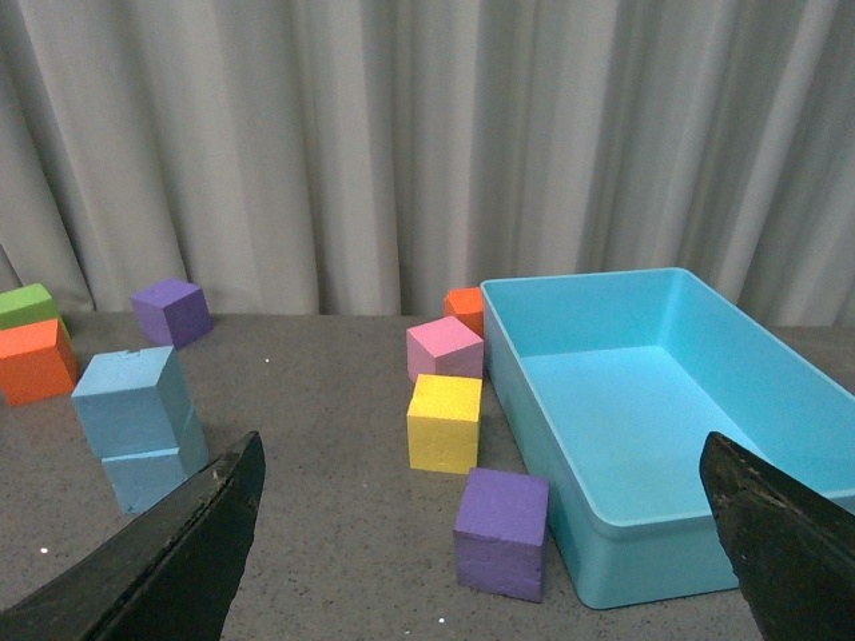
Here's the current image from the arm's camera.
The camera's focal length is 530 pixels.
The along-axis distance from the fingertips to the purple cube at (500,528) works out to 155mm.
Relative to where the gripper currently aims, the purple cube at (500,528) lies 38mm right and 213mm down.
The axial distance from the jaws to the pink cube at (444,347) is 367mm.
